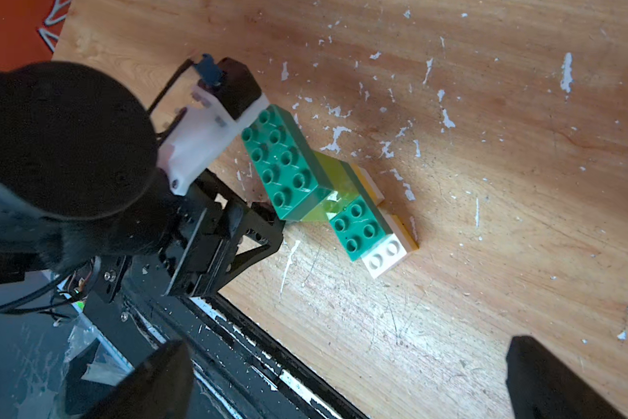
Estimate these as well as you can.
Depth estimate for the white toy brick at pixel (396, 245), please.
about 242 mm
